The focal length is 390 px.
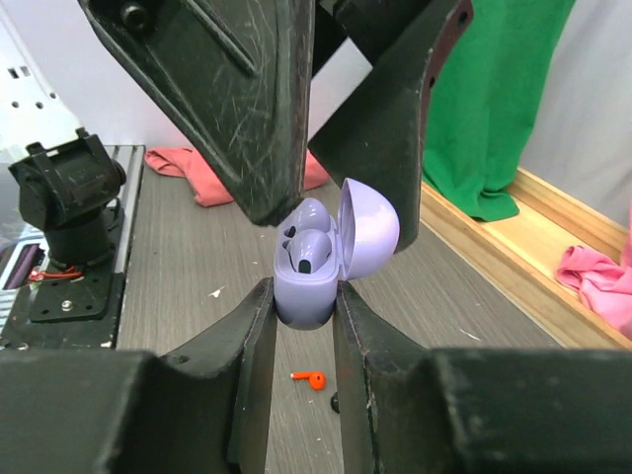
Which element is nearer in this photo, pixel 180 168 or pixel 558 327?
pixel 558 327

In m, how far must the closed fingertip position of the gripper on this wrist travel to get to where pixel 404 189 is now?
0.062

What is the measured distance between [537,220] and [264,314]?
0.662 m

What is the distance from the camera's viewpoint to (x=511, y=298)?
48.7cm

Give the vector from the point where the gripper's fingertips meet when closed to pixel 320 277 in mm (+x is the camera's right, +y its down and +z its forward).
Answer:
(5, -7, -35)

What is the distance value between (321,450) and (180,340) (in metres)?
0.174

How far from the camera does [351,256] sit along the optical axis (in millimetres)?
113

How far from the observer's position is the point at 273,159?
89 millimetres

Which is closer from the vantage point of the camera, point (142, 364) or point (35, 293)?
point (142, 364)

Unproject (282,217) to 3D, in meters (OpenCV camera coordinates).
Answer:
(-0.007, -0.006, 0.091)

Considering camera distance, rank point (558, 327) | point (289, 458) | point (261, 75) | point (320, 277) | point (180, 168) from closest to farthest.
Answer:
1. point (261, 75)
2. point (320, 277)
3. point (289, 458)
4. point (558, 327)
5. point (180, 168)

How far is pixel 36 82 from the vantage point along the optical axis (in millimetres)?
348

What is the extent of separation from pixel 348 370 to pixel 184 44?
9.3 cm

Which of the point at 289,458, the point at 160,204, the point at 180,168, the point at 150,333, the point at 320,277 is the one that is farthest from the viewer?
the point at 180,168

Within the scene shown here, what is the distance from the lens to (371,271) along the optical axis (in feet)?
0.385

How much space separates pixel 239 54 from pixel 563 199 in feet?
2.216

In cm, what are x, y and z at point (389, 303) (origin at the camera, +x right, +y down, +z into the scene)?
(9.4, 7.4, 46.2)

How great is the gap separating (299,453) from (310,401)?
0.156 ft

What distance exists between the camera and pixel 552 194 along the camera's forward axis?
633 mm

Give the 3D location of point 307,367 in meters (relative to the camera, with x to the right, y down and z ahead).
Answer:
(-0.003, 0.124, 0.380)

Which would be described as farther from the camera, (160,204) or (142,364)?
(160,204)

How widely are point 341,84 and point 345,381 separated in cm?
70.6

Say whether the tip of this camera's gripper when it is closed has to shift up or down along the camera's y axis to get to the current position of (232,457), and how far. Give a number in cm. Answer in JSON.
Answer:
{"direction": "down", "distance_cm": 2.3}

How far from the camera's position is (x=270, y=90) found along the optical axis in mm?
89

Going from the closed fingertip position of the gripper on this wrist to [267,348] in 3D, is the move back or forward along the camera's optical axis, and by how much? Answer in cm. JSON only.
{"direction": "back", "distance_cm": 3.9}

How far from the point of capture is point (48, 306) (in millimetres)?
394

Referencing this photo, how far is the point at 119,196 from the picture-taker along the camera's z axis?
1.870 feet
